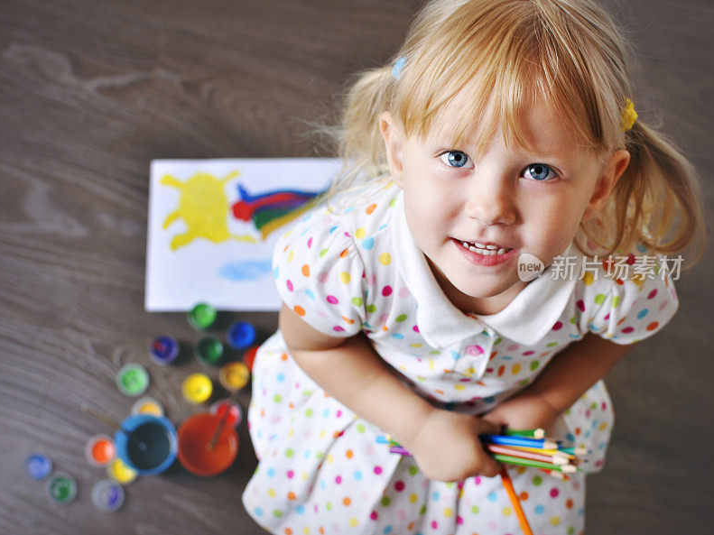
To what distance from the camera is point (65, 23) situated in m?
1.25

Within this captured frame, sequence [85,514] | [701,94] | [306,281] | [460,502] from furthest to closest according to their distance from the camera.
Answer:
[701,94]
[85,514]
[460,502]
[306,281]

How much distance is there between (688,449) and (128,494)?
80 centimetres

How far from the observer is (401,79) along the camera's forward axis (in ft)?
1.89

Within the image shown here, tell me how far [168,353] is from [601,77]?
0.76 m

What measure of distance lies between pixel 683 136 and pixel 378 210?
0.73 metres

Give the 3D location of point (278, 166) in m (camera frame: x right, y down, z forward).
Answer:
(-0.12, -0.16, 1.16)

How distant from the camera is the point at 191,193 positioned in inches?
45.2

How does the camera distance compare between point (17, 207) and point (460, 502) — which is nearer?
point (460, 502)

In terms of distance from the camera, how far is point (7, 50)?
123 centimetres

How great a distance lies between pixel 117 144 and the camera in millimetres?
1186

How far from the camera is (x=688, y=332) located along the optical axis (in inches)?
43.5

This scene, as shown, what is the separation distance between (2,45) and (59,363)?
56cm

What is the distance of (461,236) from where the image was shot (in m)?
0.56

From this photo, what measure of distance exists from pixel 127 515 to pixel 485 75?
0.81 m

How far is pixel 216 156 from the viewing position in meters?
1.17

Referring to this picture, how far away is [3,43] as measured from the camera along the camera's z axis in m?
1.24

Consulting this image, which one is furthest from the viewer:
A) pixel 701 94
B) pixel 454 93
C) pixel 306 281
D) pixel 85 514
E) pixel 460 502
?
pixel 701 94

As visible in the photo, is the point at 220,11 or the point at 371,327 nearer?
the point at 371,327

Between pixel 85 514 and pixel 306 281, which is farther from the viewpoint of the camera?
pixel 85 514

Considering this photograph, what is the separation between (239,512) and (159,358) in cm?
25

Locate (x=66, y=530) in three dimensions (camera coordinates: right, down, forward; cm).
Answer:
(-40, 37, 102)

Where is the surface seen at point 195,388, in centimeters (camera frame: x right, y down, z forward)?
(-23, 18, 106)
